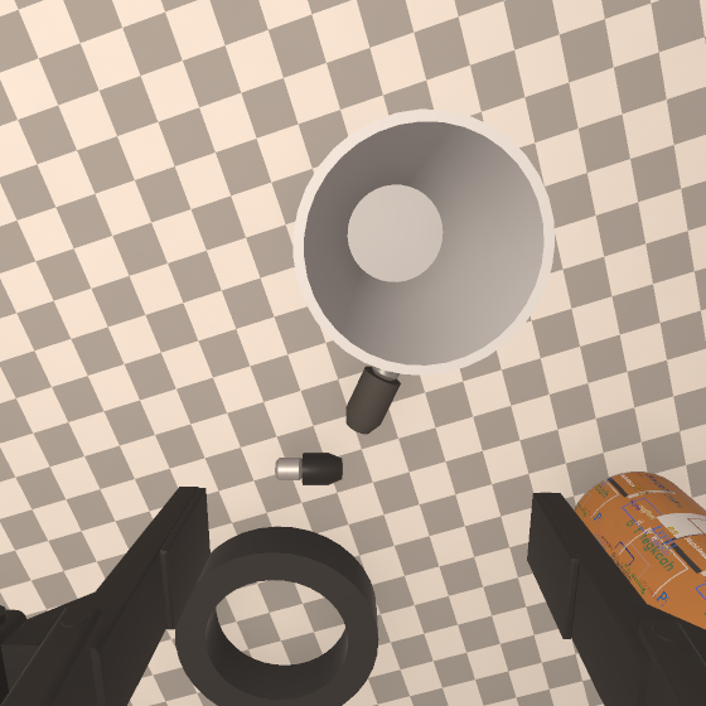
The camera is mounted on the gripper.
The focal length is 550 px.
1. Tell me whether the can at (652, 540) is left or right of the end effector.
Right.
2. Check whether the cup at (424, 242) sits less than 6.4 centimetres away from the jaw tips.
Nope.
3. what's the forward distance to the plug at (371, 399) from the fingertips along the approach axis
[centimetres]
11.7 centimetres.
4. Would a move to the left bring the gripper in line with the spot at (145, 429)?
Yep.
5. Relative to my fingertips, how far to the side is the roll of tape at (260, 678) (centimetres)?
Left 6.1 centimetres.
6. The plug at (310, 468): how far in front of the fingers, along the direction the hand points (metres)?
0.121 metres.
